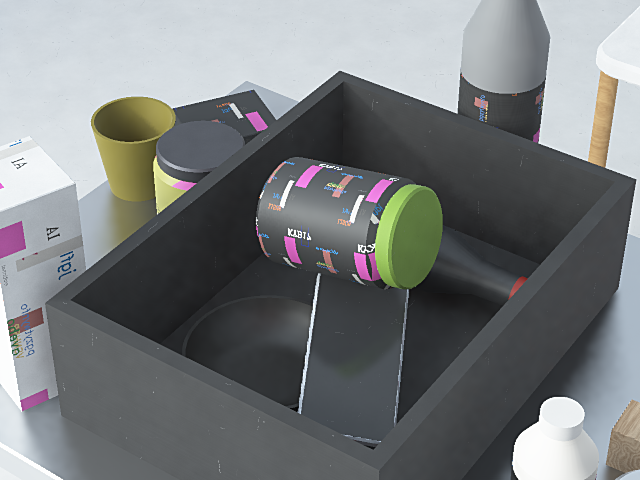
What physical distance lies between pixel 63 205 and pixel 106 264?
0.070 meters

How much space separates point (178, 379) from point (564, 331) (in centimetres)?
34.5

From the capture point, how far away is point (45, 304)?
1142 mm

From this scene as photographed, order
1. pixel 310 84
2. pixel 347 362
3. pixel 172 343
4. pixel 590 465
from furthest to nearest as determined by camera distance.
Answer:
pixel 310 84
pixel 172 343
pixel 347 362
pixel 590 465

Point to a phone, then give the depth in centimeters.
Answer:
[354,358], 120.2 centimeters

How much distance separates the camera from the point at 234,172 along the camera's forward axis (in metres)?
1.280

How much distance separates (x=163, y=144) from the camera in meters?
1.346

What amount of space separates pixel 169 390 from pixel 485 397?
238mm

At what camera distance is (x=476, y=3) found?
322.6cm

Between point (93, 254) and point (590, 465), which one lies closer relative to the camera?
point (590, 465)

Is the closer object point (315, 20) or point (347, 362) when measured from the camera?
point (347, 362)

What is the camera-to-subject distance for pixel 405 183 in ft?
3.892

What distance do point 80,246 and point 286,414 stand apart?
22.8cm

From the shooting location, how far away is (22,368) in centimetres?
119.4

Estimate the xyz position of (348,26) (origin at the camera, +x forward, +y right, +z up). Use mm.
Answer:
(3149, 59, 445)

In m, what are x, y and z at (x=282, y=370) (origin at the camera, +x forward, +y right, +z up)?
(1.248, -0.031, -0.108)

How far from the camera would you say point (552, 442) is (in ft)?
3.397

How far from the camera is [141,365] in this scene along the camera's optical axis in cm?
111.0
